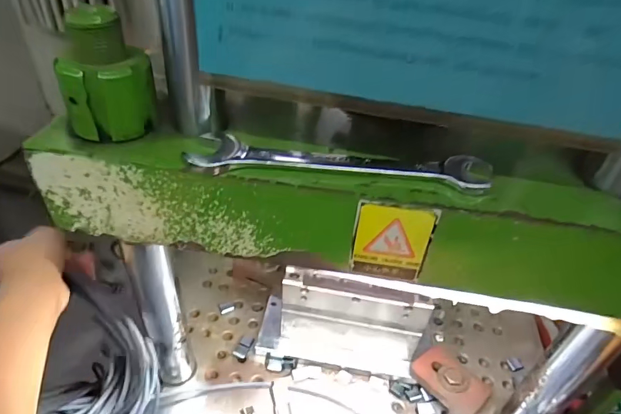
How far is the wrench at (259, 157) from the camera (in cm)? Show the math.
Edges: (184, 153), (491, 175)
Actual size across the line of sight ~ 18.3 cm
Apparent size = sqrt((491 - 184)**2 + (175 - 153)**2) = 308 px
Focal length ~ 430 px
Distance from the camera = focal length * actual size / apparent size = 430 * 18.3 / 308 = 25.5 cm
